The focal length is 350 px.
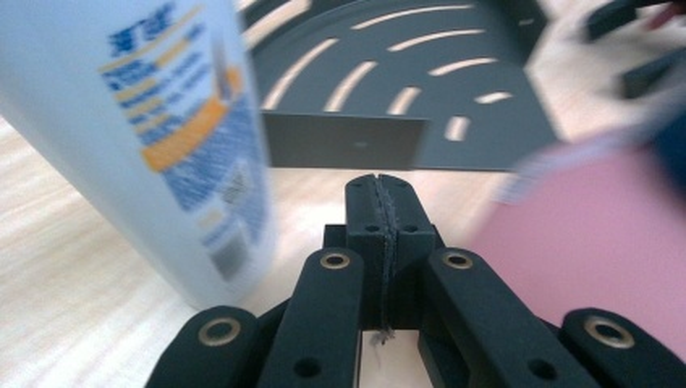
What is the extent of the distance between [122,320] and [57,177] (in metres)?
0.099

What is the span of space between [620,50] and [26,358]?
0.431 meters

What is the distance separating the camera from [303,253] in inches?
6.84

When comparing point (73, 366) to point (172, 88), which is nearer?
point (172, 88)

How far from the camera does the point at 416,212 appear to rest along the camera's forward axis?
0.091 m

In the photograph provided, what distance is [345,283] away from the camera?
6.7 cm

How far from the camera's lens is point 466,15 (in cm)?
30.6

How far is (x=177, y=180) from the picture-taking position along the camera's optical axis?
86mm

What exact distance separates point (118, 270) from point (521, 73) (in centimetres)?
28.8

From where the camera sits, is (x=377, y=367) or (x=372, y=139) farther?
(x=372, y=139)

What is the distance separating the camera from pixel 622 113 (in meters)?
0.245

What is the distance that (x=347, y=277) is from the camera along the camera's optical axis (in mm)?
68

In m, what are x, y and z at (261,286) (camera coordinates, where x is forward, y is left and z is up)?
(0.163, 0.038, -0.043)

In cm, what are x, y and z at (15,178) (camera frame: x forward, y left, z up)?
(19.1, 18.0, 0.9)

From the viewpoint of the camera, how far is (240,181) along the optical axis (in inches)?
4.32

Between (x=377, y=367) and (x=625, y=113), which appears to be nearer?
(x=377, y=367)
